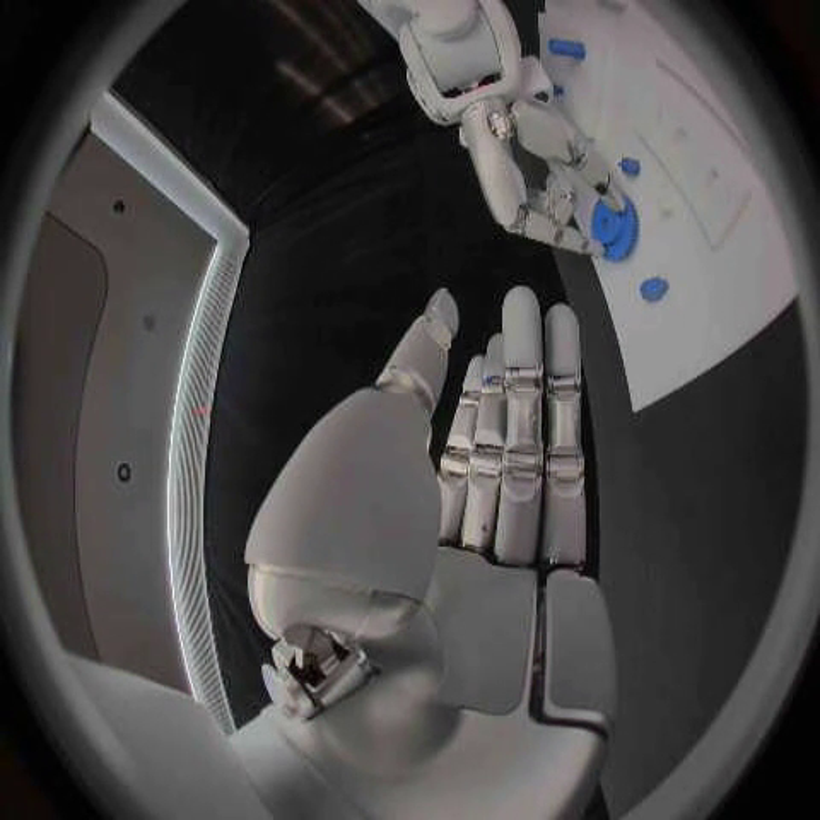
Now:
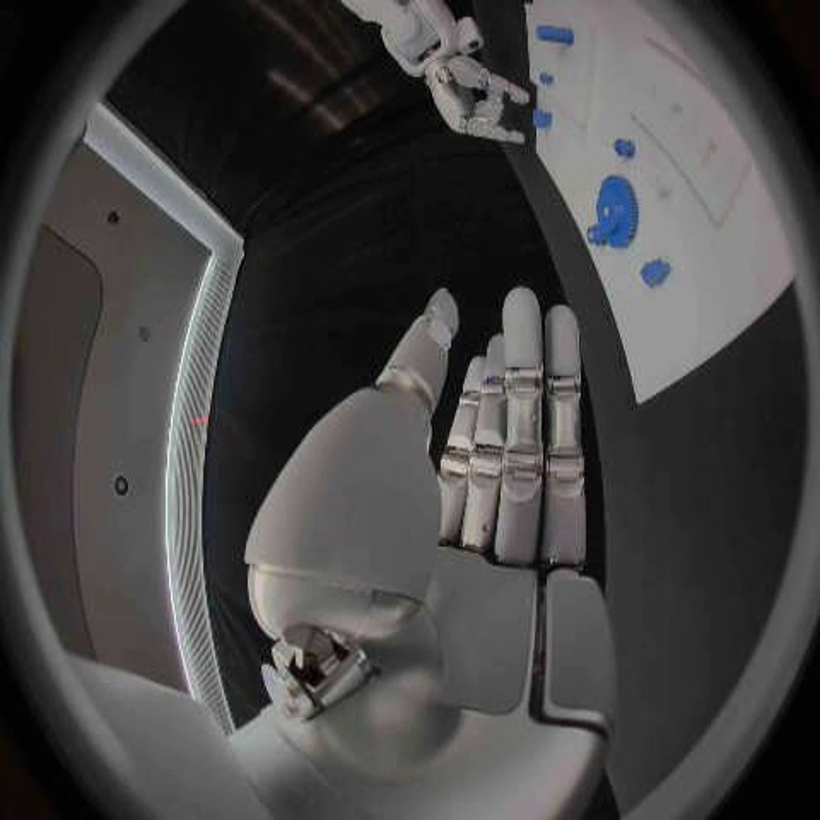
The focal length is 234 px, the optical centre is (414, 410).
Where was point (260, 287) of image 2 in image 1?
[264, 280]
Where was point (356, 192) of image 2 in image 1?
[361, 187]
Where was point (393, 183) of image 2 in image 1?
[399, 179]
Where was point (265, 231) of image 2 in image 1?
[271, 223]
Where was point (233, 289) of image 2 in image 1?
[238, 280]
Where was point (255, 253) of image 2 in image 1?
[260, 245]
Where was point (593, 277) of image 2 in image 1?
[594, 286]
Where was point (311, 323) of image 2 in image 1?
[315, 317]
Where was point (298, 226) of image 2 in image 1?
[303, 219]
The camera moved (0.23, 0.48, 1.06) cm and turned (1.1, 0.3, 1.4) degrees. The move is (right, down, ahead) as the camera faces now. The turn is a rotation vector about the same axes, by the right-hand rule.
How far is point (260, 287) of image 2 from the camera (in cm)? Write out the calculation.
In image 1: (264, 280)
Lens distortion: too large to triangulate
Depth by eye: about 108.8 cm
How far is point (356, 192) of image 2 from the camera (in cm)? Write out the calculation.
In image 1: (361, 187)
Lens distortion: too large to triangulate
Depth by eye: about 99.0 cm
